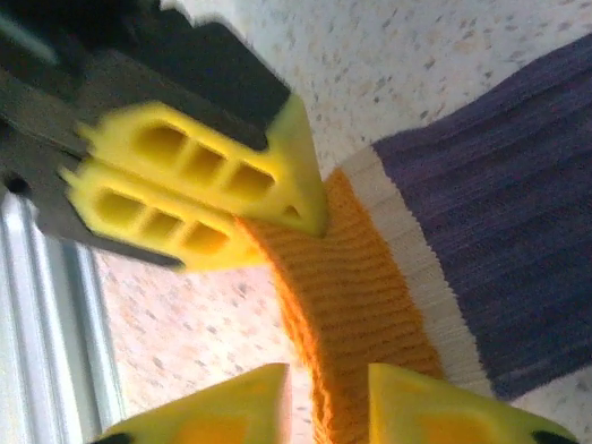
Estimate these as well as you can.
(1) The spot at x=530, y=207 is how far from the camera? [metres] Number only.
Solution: 0.118
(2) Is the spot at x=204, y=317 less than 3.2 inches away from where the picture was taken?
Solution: no
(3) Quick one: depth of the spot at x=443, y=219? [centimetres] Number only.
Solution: 13.1
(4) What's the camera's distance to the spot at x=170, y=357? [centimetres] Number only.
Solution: 20.5
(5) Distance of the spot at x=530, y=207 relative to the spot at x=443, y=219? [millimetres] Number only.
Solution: 24
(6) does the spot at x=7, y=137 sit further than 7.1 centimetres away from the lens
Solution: yes
